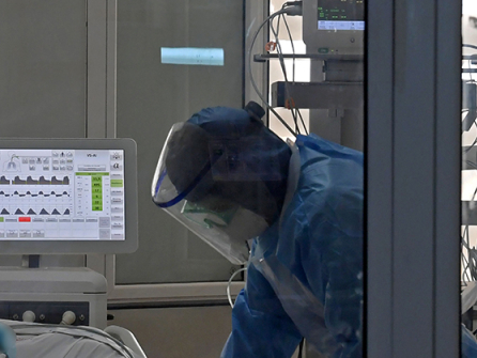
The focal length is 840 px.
**Does the face mask seen at (227, 221) lie beyond 0.92 meters of the camera? Answer in JSON.**
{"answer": true}

**The face mask seen at (227, 221) is how far from the point at (149, 123) (metres)? Answer in JSON.**
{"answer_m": 0.87}

**Need the farther of the point at (466, 126) and the ventilator base unit from the camera. Answer in JSON.**
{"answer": "ventilator base unit"}

**What's the z-distance of the ventilator display screen seen at (45, 193) from the camera (metres)? Answer in JSON.**
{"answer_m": 1.93}

